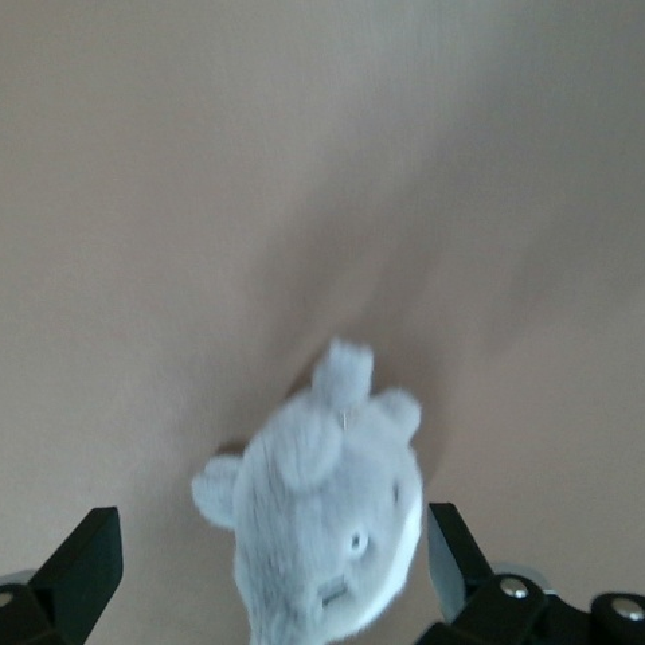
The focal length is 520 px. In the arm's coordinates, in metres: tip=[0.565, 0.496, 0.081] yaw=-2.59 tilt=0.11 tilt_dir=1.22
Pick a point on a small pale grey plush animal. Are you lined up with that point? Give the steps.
Small pale grey plush animal: pixel (327, 526)
Spot straight below the gripper: (281, 490)
Offset right in the image ≈ 0.016 m
Offset up in the image ≈ -0.010 m
Image right, in the arm's axes = (cos(yaw), sin(yaw)) = (cos(-2.59), sin(-2.59)) = (-0.852, -0.524)
Image up, in the arm's axes = (-sin(yaw), cos(yaw)) = (0.524, -0.852)
Move = offset right × image right + offset up × image up = 0.016 × (-0.852, -0.524) + (-0.010) × (0.524, -0.852) = (-0.019, 0.000) m
New position = tip + move = (0.565, 0.496) + (-0.019, 0.000) = (0.546, 0.496) m
Length of the move = √((-0.019)² + 0.000²) = 0.019 m
Lined up (within 0.02 m)? 0.019 < 0.02, so yes
